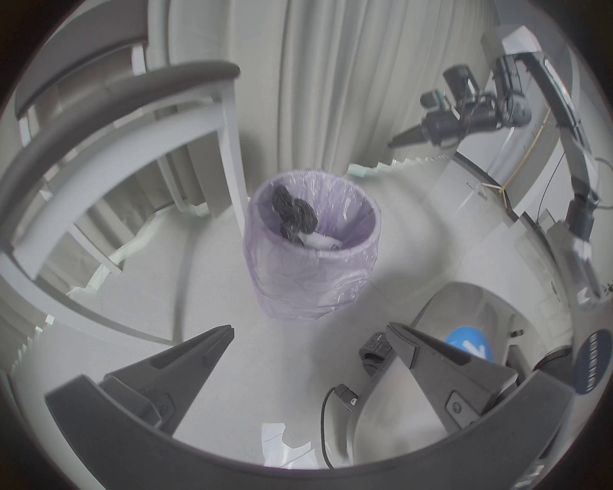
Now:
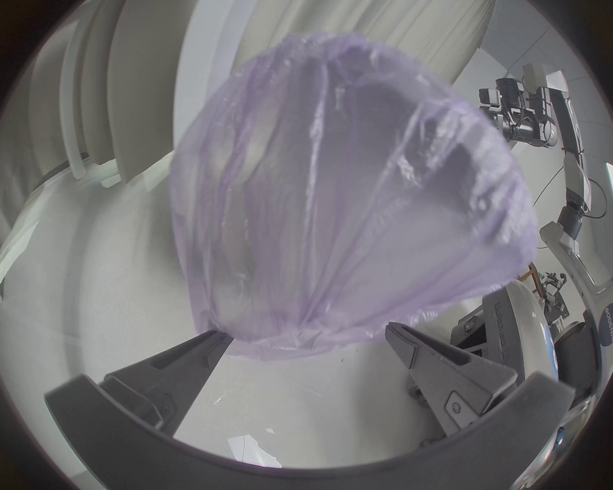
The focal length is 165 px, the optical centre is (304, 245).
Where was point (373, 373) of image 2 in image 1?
[334, 334]
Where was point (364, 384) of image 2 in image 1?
[325, 338]
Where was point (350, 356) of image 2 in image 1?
[321, 318]
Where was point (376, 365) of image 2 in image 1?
[339, 330]
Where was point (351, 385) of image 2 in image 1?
[315, 334]
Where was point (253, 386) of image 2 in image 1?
[261, 314]
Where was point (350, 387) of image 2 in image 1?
[314, 335]
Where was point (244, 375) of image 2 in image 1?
[259, 308]
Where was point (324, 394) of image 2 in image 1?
[296, 331]
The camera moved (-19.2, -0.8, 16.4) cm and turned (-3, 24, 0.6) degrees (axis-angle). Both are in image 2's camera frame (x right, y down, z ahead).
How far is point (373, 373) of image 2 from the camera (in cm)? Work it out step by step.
Match in image 1: (334, 334)
Lens distortion: too large to triangulate
Depth by eye: about 21.0 cm
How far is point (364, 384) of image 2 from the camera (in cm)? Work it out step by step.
Match in image 1: (325, 338)
Lens distortion: too large to triangulate
Depth by eye: about 19.5 cm
